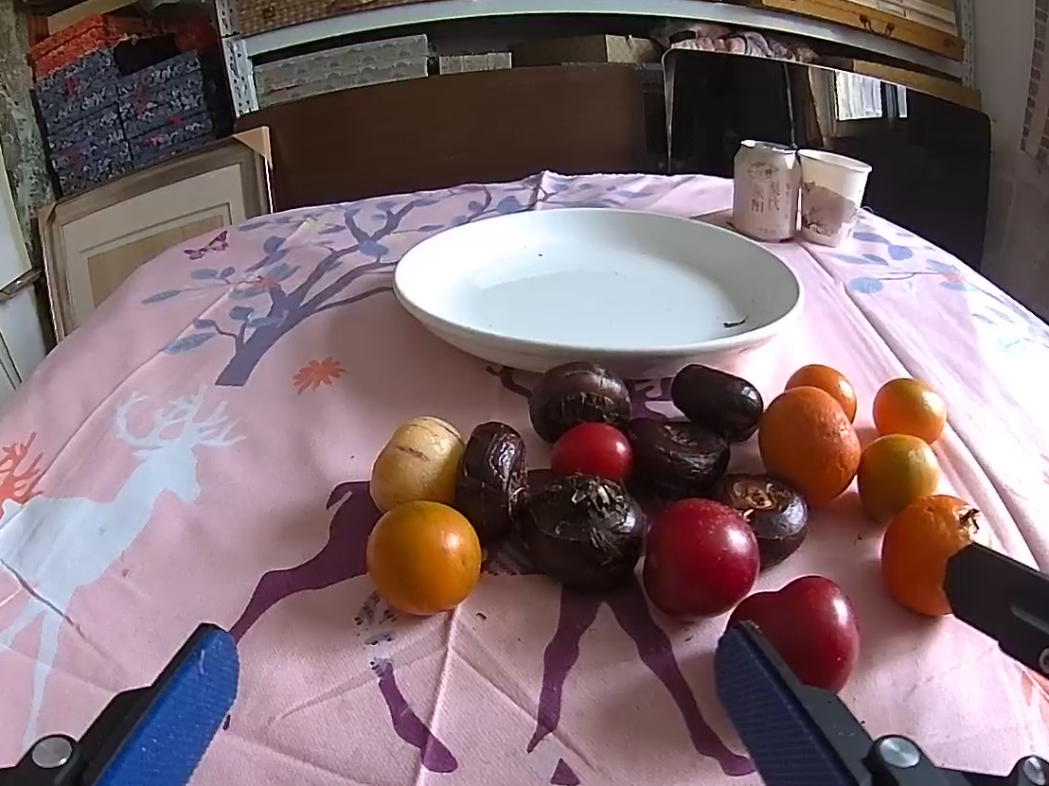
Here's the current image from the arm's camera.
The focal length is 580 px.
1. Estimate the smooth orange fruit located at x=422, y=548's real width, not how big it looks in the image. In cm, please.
About 3.7 cm
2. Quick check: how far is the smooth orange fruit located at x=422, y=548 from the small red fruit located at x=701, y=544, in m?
About 0.085 m
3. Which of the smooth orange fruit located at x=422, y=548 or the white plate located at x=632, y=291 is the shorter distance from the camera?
The smooth orange fruit
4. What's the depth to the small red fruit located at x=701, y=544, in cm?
About 16.4 cm
